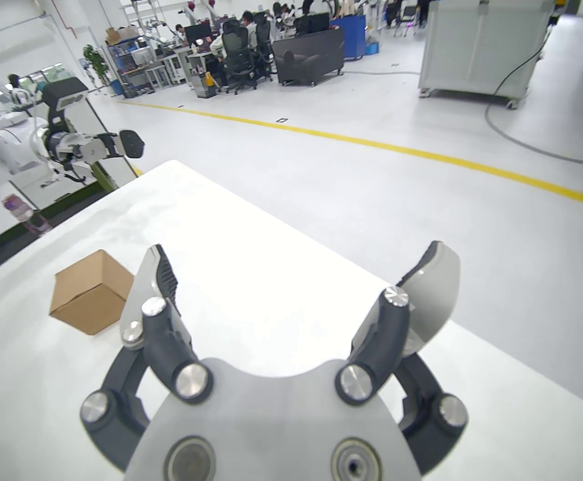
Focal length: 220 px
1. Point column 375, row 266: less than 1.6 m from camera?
yes
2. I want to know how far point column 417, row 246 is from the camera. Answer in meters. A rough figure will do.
~1.07 m
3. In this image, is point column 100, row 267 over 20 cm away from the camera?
yes
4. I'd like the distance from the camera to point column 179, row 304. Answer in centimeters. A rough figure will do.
~34 cm
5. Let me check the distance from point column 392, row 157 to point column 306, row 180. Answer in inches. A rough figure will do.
~27 in
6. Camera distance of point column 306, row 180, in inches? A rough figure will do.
~62 in
